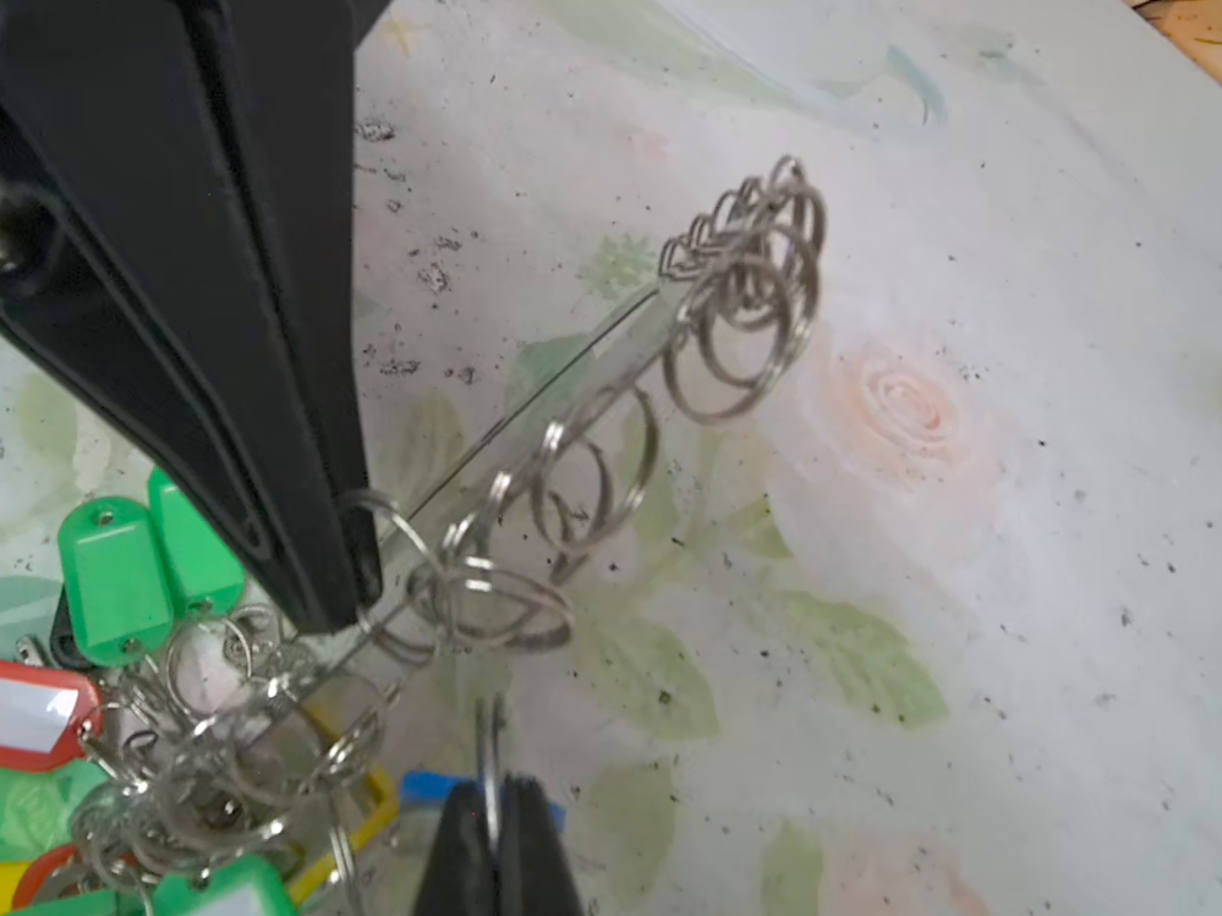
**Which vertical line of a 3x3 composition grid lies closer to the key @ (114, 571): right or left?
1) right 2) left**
2)

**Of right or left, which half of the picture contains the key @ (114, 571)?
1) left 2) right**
1)

